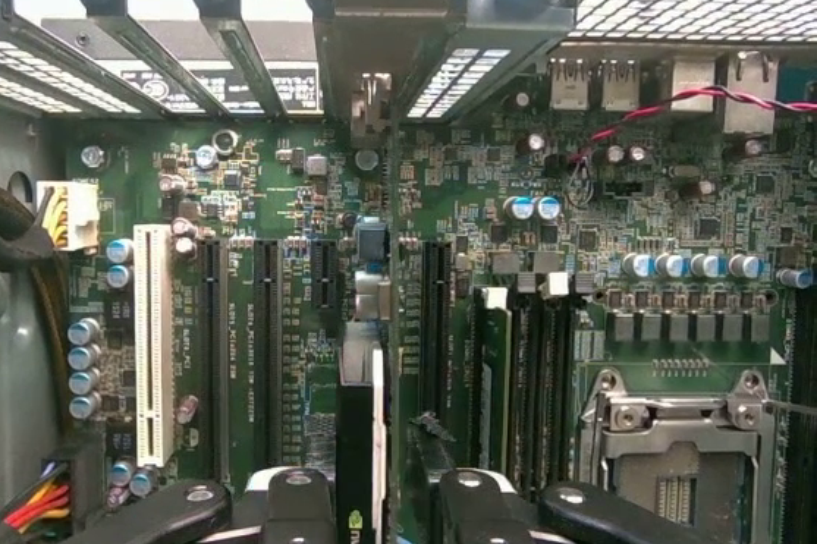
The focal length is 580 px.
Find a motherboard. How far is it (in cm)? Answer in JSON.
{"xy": [580, 317], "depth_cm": 21.7}
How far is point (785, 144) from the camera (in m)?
0.214
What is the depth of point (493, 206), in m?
0.213
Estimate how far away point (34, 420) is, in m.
0.202
